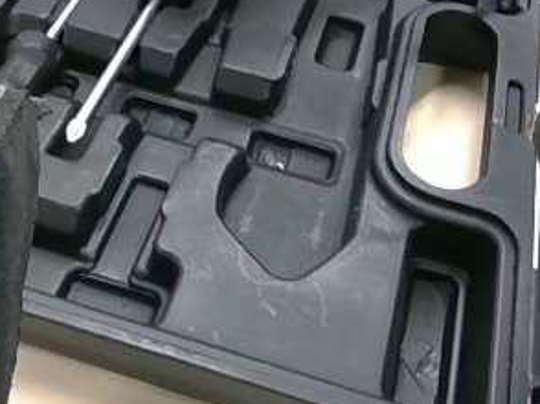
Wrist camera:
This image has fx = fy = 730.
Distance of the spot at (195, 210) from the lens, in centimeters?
19.8 cm.

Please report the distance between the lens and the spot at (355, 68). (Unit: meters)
0.251 m.

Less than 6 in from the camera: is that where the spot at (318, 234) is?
No.

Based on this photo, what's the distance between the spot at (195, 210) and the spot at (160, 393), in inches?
2.0 in.

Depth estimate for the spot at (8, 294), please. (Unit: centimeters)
8.2 cm.

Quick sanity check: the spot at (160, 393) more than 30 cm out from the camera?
No.

